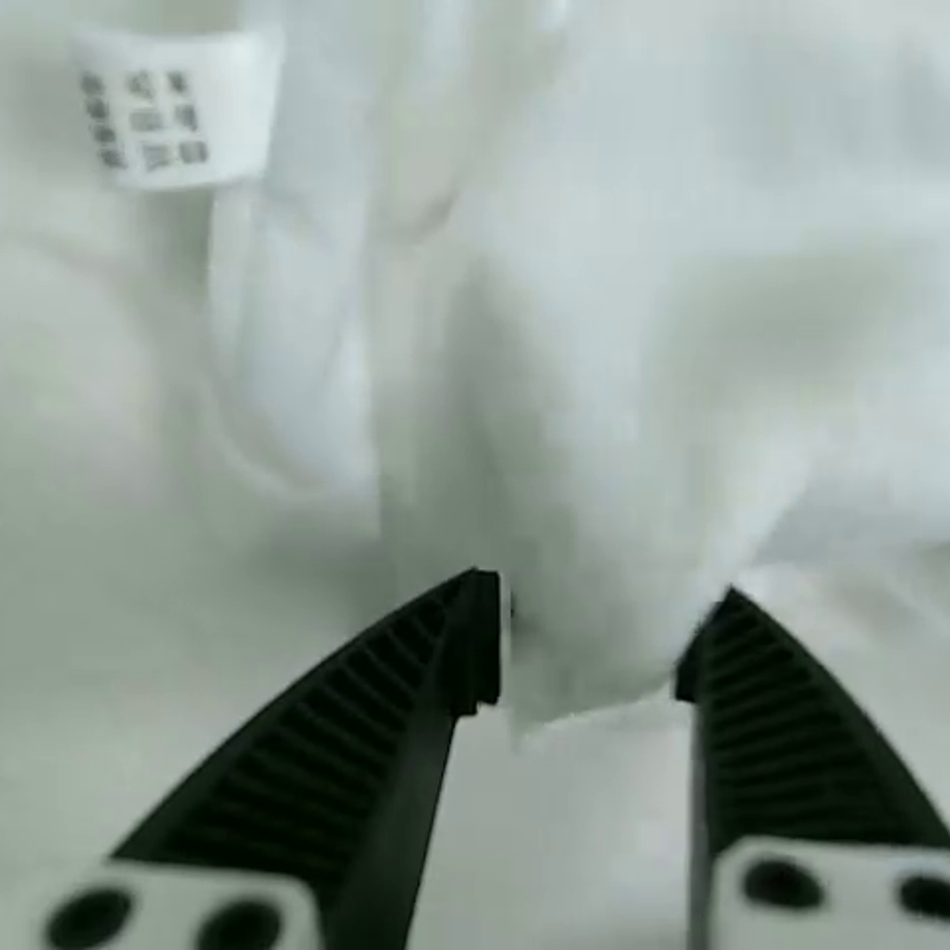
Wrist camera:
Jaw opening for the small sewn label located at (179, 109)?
2.1 cm
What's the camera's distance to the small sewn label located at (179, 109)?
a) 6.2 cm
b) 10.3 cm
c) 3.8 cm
b
